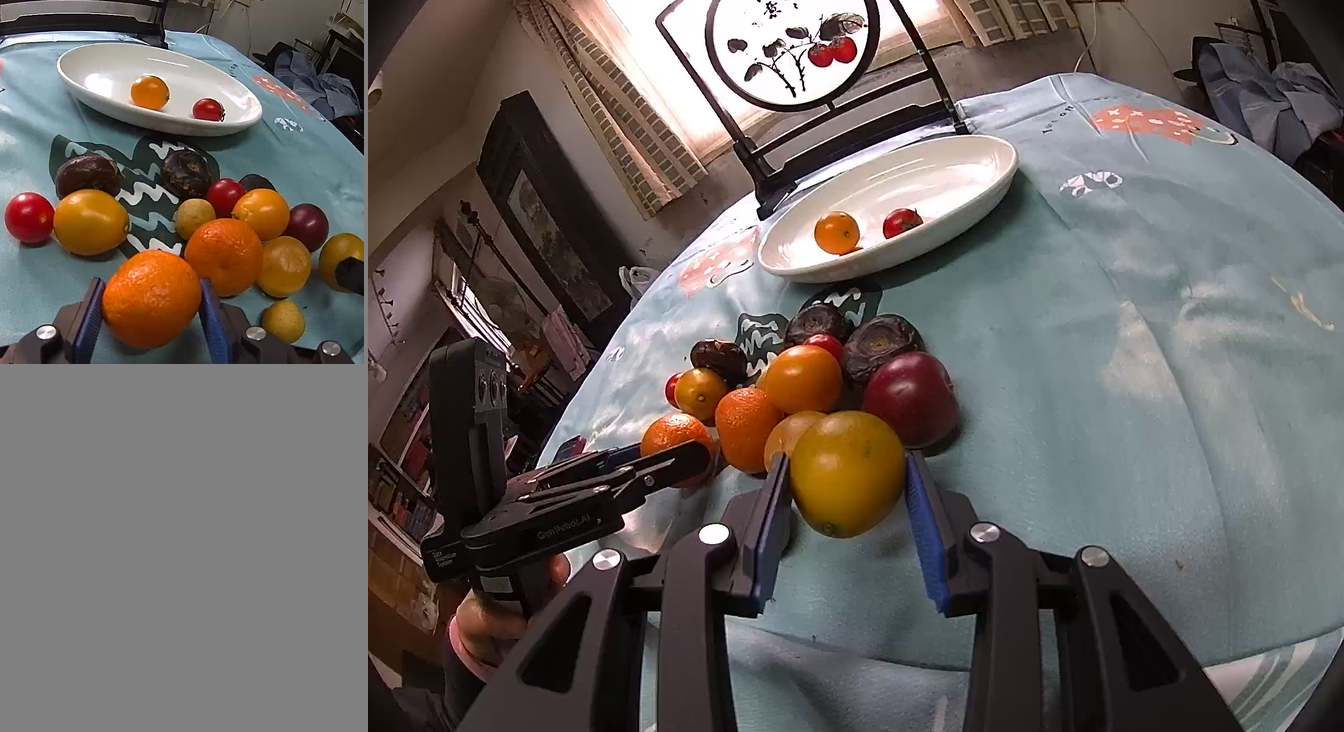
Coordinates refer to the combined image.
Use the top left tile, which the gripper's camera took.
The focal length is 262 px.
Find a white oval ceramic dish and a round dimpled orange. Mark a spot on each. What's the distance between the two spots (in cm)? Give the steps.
White oval ceramic dish: pixel (103, 61), depth ~ 32.0 cm
Round dimpled orange: pixel (150, 297), depth ~ 9.5 cm
Difference in the image plane ~ 25.7 cm
Depth difference = 32.0 - 9.5 = 22.5 cm
Distance = sqrt(difference in the image plane**2 + depth difference**2) = sqrt(25.7**2 + 22.5**2) = 34.2 cm
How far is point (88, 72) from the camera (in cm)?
29.2
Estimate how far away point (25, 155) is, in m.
0.19
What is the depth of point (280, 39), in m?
1.11
